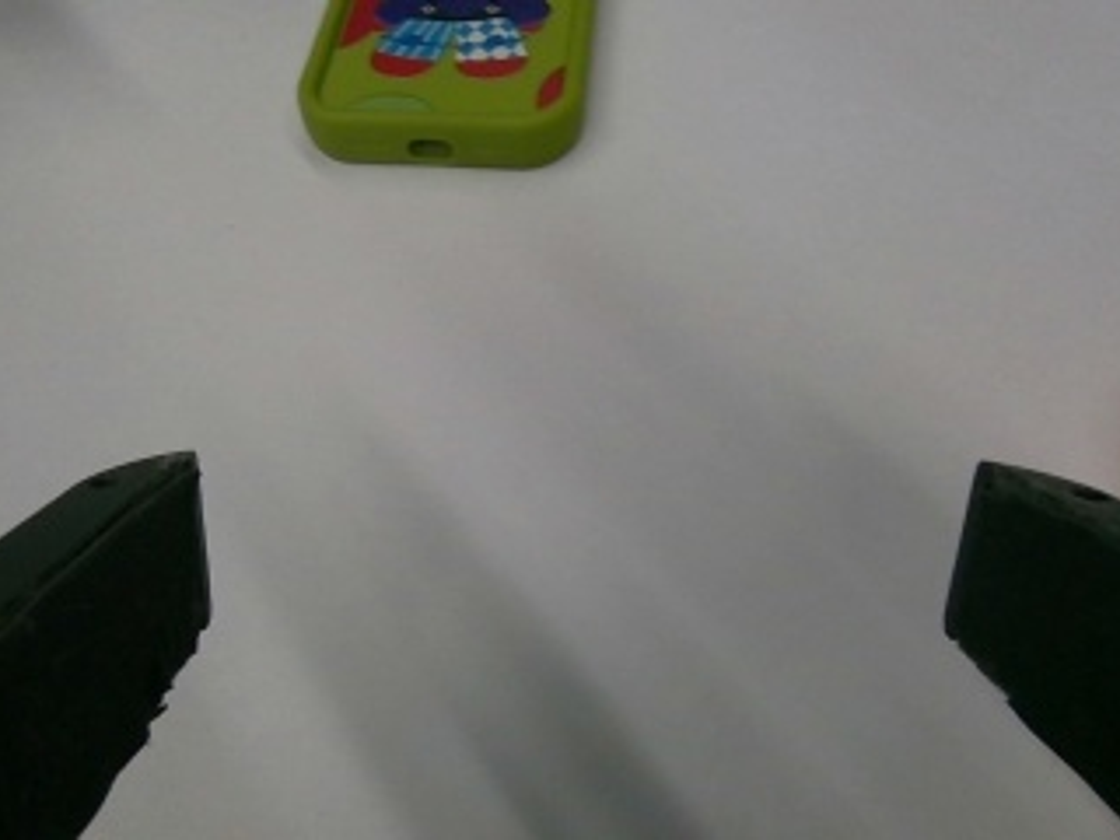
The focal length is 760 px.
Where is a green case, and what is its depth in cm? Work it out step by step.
Location: (453, 78)
Edges: (299, 84), (586, 84)
Size in pixels = 586 − 299 = 287 px
Actual size ≈ 7.5 cm
Distance from the camera = focal length × actual size / size in pixels = 760 × 7.5 / 287 = 19.9 cm
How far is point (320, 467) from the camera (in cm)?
16.7
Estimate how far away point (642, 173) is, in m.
0.19
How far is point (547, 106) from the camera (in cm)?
18.8
